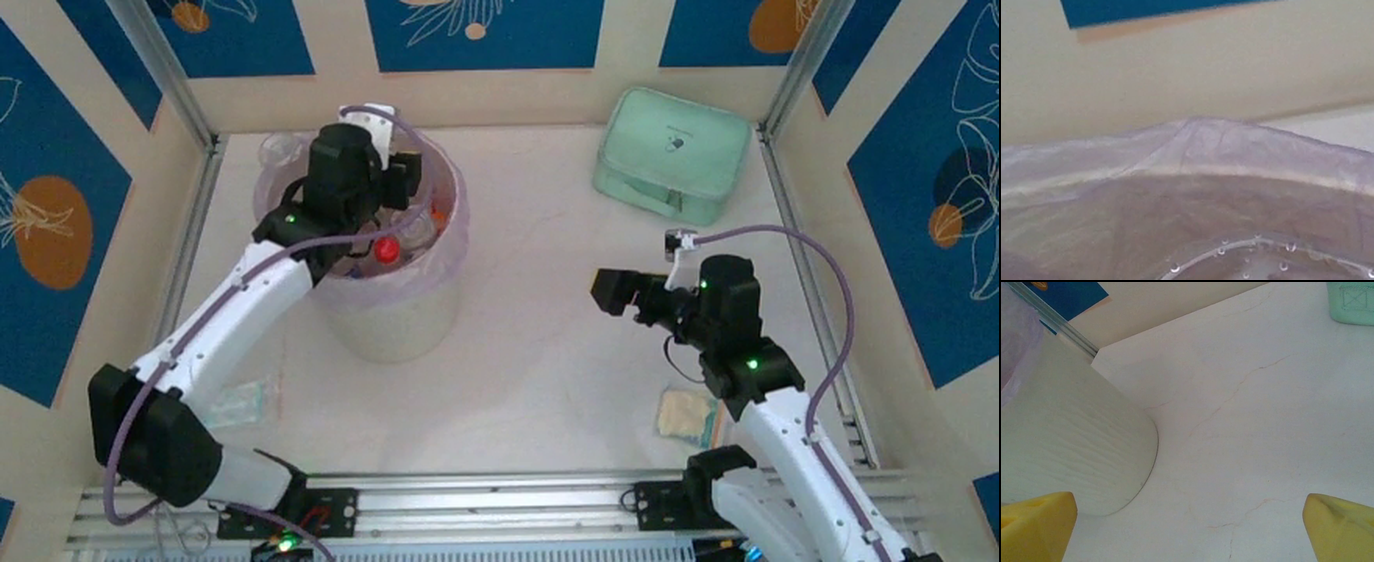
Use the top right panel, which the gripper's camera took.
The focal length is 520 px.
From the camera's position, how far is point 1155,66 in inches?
19.46

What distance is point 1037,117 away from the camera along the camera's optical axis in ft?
1.700

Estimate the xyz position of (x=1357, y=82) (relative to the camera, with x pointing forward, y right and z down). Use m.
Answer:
(0.543, 0.184, -0.063)

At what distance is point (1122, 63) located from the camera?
48.7cm

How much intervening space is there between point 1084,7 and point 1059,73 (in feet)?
0.232

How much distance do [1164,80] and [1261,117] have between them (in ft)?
0.391

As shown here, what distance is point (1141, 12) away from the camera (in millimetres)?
452

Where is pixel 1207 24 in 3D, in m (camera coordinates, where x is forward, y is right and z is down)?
(0.469, 0.019, -0.103)

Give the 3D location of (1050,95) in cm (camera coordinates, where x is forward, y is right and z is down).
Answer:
(50.1, -12.5, -4.0)

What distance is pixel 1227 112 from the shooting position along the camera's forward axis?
549mm

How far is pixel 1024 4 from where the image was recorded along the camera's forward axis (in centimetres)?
43.4

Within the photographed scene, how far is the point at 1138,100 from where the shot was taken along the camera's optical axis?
0.521 meters

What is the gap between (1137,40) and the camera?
472 millimetres

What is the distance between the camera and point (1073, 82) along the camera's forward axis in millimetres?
494
